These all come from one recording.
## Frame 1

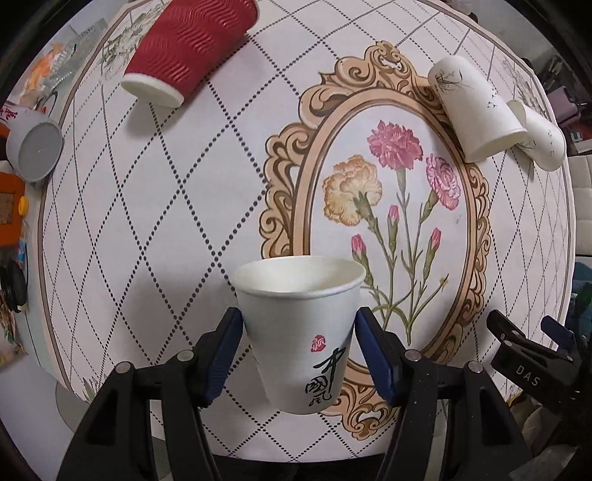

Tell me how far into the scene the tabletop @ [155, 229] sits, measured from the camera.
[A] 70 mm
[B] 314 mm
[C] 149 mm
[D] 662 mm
[C]
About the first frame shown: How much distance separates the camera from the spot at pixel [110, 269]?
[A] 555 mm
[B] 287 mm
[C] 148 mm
[C]
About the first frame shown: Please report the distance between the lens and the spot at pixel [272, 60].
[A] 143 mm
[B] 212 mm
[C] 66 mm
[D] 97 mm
[A]
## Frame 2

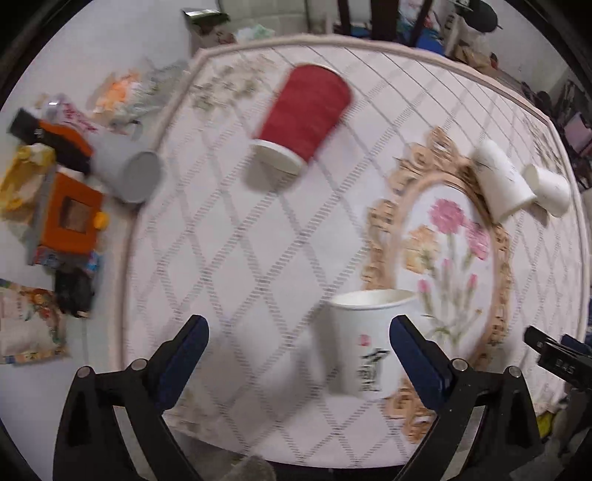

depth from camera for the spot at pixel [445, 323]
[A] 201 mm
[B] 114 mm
[A]
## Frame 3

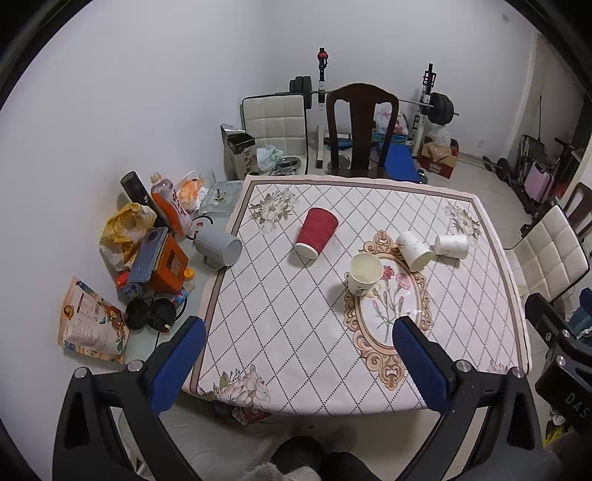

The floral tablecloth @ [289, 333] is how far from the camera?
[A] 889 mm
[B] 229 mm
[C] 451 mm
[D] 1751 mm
[C]
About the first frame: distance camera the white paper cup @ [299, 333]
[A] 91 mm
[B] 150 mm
[A]
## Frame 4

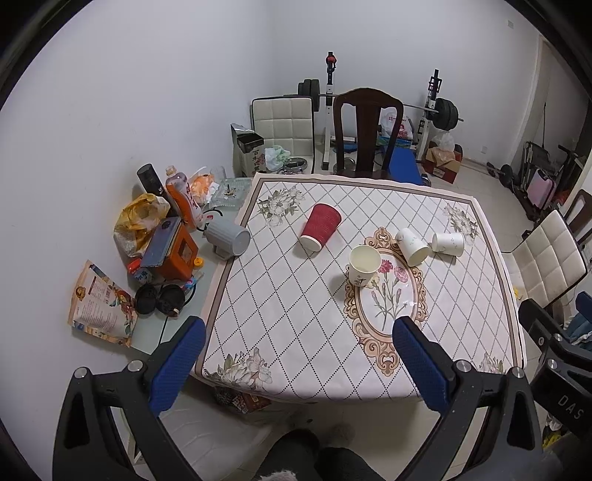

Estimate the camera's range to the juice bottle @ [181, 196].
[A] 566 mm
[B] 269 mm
[A]
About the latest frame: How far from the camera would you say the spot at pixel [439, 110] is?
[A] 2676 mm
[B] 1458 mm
[B]
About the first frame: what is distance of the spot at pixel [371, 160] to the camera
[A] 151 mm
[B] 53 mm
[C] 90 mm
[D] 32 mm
[A]
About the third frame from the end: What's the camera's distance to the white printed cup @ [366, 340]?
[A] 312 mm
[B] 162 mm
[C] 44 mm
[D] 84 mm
[B]
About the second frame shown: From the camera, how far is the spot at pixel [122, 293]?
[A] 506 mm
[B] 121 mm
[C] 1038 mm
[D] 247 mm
[D]
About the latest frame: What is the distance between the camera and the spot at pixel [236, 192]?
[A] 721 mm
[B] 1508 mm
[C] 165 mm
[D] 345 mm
[A]
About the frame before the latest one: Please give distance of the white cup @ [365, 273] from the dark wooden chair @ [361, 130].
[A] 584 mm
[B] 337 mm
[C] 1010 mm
[C]
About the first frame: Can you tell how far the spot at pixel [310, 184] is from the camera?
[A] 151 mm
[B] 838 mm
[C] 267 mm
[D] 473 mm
[A]
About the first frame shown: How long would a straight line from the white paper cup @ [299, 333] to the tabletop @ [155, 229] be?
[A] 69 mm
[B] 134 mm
[B]
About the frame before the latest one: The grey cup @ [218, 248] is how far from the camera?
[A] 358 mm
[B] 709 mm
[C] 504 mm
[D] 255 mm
[C]
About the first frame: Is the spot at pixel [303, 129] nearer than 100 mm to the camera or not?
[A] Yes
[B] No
[B]
